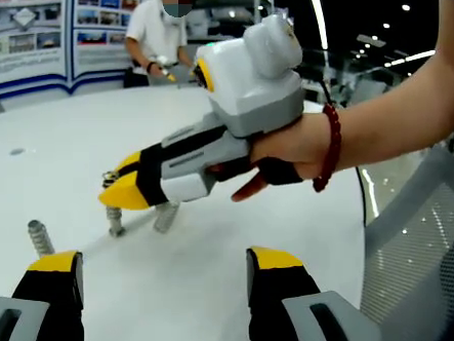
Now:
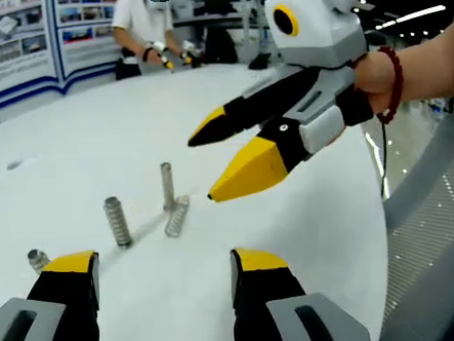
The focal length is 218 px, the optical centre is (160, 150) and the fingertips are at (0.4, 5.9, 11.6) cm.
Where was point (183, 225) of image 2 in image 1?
[172, 222]
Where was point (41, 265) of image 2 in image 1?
[39, 235]
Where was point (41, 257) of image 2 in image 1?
[40, 228]
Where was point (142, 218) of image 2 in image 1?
[134, 212]
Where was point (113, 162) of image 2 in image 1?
[111, 162]
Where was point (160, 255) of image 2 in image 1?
[150, 248]
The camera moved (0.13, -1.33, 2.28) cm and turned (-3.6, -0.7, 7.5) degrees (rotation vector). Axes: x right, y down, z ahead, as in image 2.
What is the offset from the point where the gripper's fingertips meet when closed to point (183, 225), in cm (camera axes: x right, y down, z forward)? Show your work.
In image 1: (172, 222)
Lens distortion: small
With the camera's turn undone = (172, 222) rotated by (3.6, 0.7, -7.5) degrees = (183, 205)
Parallax in y = 205 - 225 = -20 px
Pixels from centre = 205 - 150 = 55 px
Depth = (focal length * move down - pixels from centre * move ahead) / parallax = (218 * (-1.33) - 55 * 2.28) / (-20) = (-289.94 - 125.4) / (-20) = -415.34 / (-20) = 20.8 cm
Right of the camera ~ 2.3 cm
Down from the camera ~ 7.5 cm
Offset = (right, down, depth) - fingertips = (2.3, 7.5, 20.8) - (0.4, 5.9, 11.6) = (1.9, 1.6, 9.2) cm
Between the fingers? no
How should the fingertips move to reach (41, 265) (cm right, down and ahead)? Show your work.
In image 1: (39, 235)
Lens distortion: too large to triangulate
Depth by eye ~ 12.5 cm
Right of the camera ~ -8.6 cm
Down from the camera ~ 8.4 cm
Offset = (right, down, depth) - fingertips = (-8.6, 8.4, 12.5) - (0.4, 5.9, 11.6) = (-9.0, 2.5, 0.9) cm
Between the fingers? no
